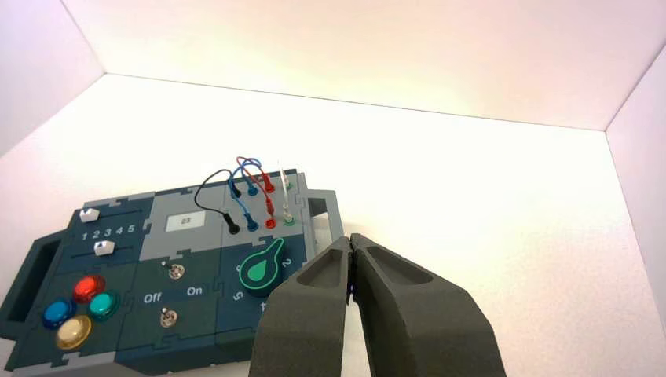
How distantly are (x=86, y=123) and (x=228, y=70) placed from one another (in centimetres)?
33.1

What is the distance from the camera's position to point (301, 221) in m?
0.40

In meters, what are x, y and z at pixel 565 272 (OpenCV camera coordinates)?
(0.299, 0.106, 0.421)

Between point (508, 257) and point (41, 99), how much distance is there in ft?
3.16

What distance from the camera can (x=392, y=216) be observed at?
49.1 centimetres

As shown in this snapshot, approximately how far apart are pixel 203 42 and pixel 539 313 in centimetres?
74.1

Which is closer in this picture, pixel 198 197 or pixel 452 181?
pixel 198 197

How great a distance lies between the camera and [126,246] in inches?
15.77

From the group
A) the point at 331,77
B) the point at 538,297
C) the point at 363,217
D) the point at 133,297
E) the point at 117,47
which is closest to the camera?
the point at 133,297

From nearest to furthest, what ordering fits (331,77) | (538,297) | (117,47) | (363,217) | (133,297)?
1. (133,297)
2. (538,297)
3. (363,217)
4. (331,77)
5. (117,47)

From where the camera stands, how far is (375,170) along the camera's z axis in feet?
1.81

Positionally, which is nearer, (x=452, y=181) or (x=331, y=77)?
(x=452, y=181)

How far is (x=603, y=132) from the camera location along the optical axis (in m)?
0.57

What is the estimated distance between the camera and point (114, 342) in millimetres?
327

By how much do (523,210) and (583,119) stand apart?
23.3cm

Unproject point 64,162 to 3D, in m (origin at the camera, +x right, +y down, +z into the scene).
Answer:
(-0.517, -0.053, 0.641)

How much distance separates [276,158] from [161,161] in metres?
0.22

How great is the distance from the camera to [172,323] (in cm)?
33.5

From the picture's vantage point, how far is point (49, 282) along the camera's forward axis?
1.242 ft

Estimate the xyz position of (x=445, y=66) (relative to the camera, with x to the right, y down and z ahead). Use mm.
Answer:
(195, -209, 564)

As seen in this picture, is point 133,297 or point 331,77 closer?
point 133,297

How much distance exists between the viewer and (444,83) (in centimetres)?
58.7

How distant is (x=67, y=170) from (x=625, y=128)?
0.96m
